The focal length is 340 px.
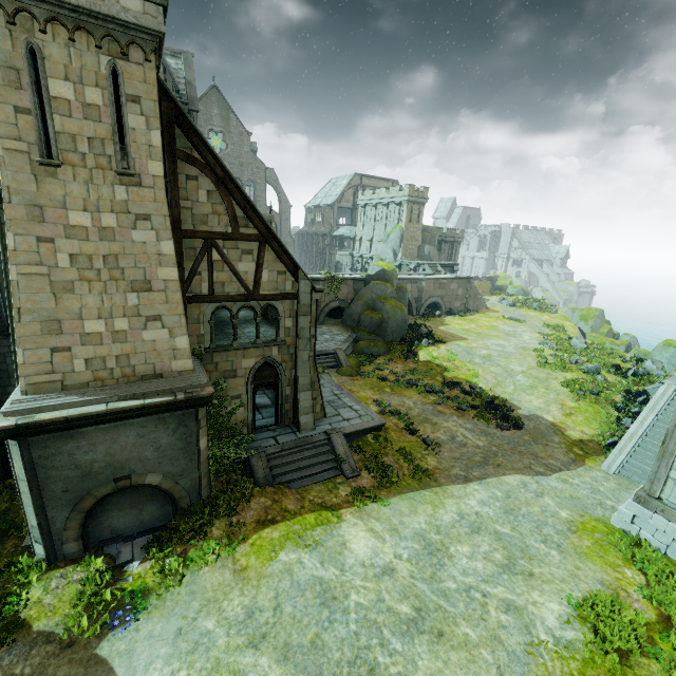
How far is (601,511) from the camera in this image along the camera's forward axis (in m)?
14.1

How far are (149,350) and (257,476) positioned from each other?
679 centimetres

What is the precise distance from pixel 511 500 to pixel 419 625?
24.5 feet

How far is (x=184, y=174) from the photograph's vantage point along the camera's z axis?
462 inches

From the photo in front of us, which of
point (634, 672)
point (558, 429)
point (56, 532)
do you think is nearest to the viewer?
point (634, 672)

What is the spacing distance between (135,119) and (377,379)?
2085 centimetres

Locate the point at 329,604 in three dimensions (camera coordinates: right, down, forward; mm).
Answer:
(-253, 7508, 9516)

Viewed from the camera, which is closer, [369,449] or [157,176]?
[157,176]

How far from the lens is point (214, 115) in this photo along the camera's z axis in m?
54.6

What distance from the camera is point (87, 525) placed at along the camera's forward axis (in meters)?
10.6

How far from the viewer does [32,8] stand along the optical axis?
24.7 ft

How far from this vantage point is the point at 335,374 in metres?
26.1

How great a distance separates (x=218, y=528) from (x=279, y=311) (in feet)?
28.1

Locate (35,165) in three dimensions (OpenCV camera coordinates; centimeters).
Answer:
(-742, -424, 829)

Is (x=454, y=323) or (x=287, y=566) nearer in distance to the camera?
(x=287, y=566)

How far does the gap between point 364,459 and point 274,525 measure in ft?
18.5

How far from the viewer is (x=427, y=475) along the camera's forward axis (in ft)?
50.9

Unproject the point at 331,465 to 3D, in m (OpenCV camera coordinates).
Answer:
(-0.31, 5.77, 15.33)

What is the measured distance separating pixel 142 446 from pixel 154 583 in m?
3.94

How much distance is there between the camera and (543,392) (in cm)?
2450

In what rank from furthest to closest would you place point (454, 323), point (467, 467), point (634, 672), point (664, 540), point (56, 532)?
point (454, 323) → point (467, 467) → point (664, 540) → point (56, 532) → point (634, 672)

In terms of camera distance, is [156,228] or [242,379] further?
[242,379]

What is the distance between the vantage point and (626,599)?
33.7 feet
